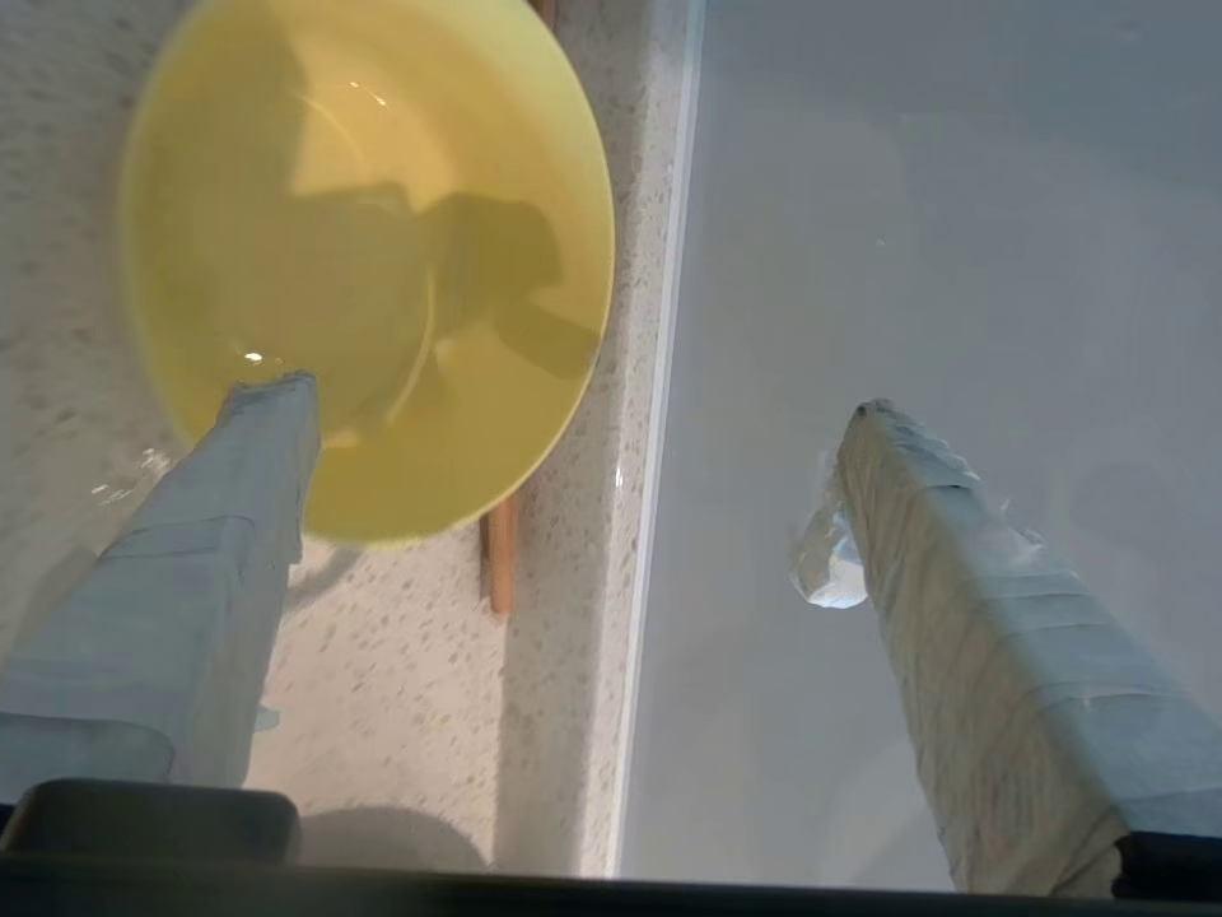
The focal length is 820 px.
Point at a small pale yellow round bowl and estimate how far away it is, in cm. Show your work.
Position in the image: (365, 199)
Edge pixels: (124, 271), (611, 271)
Span in pixels = 611 - 124 = 487 px
True span ≈ 11.9 cm
Distance = focal length × true span / span in pixels = 820 × 11.9 / 487 = 20.0 cm
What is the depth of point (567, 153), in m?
0.210
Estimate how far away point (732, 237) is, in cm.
25.2
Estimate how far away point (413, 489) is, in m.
0.204
